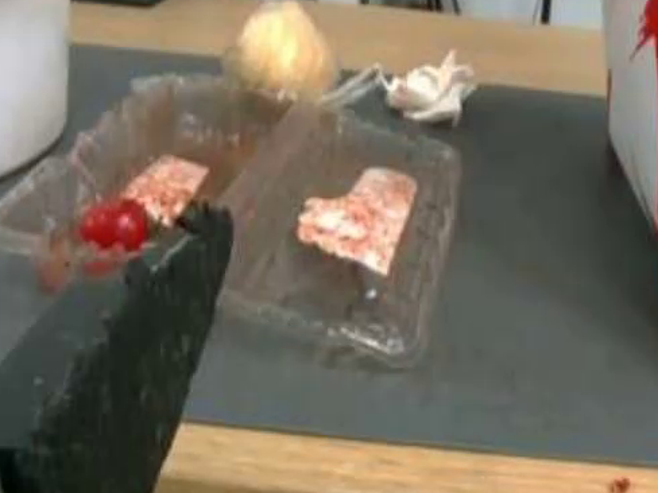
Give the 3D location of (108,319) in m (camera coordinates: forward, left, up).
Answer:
(0.095, 0.029, -0.007)

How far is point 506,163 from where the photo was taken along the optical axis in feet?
1.546

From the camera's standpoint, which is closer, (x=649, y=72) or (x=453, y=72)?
(x=649, y=72)

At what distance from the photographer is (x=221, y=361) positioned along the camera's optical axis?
31.0 centimetres

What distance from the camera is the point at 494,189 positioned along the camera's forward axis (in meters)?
0.437

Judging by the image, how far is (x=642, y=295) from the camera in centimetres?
33.9

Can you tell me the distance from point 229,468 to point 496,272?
170mm

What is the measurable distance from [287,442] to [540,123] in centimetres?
34.8

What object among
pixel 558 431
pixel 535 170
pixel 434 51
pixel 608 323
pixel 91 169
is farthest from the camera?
pixel 434 51

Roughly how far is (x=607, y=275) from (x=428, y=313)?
0.365 feet

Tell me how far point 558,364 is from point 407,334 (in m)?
0.073

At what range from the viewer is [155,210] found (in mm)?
380

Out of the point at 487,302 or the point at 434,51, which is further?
the point at 434,51

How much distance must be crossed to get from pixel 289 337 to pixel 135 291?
22.4cm

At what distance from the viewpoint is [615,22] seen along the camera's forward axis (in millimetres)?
334

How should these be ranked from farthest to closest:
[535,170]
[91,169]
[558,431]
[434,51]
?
[434,51] > [535,170] > [91,169] > [558,431]

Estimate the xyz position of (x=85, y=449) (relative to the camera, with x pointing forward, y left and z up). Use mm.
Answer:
(87, 29, -18)

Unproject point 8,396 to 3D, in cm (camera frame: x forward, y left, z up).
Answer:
(8.6, 3.7, -1.3)

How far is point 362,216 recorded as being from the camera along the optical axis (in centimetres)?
37.0

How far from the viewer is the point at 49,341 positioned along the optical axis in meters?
0.093

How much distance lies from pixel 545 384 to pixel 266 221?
16.7cm

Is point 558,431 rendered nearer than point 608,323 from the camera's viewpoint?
Yes

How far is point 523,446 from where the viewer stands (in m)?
0.264
